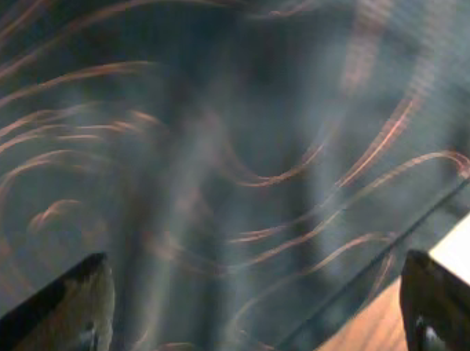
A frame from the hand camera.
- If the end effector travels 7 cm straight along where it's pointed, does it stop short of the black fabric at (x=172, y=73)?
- No.
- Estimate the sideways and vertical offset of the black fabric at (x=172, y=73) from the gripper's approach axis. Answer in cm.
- Left: 2.3 cm / up: 3.1 cm.
